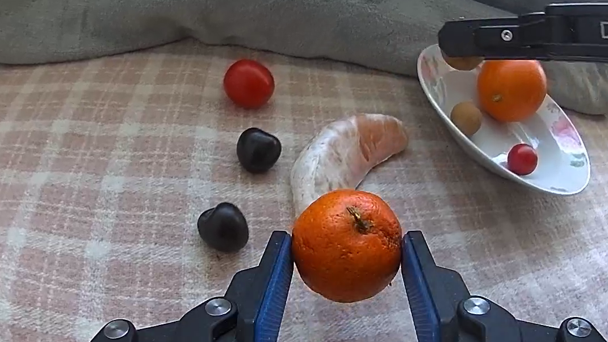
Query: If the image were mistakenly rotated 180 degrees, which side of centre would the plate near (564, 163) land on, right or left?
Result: left
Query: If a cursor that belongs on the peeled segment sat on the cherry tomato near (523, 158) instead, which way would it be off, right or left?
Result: right
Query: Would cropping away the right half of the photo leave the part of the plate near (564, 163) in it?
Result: no
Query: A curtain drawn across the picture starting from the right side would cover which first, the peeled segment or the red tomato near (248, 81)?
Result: the peeled segment
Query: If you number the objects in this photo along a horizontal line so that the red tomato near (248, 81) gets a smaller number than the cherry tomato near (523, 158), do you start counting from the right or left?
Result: left
